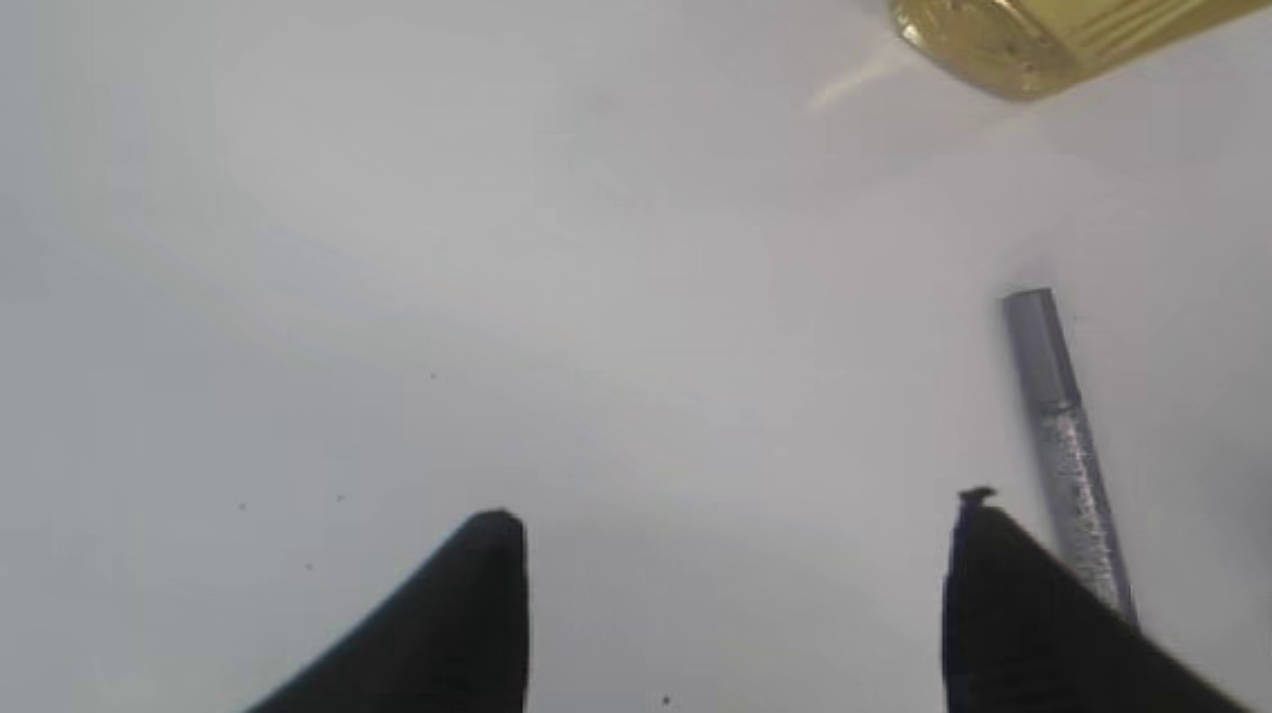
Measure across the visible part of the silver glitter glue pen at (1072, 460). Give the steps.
True size ≈ 1.6 cm
Opposite edges: (1037, 469), (1096, 454)
Size in pixels = √((1096 − 1037)² + (469 − 454)²) = 61 px
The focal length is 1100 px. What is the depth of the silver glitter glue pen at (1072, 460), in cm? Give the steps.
Depth = focal length × true size ÷ size in pixels = 1100 × 1.6 ÷ 61 = 28.9 cm
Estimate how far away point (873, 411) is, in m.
0.289
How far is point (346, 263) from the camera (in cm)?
26.1
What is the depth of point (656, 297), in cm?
27.7
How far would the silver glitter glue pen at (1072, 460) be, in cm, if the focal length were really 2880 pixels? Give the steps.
Depth = focal length × true size ÷ size in pixels = 2880 × 1.6 ÷ 61 = 75.5 cm
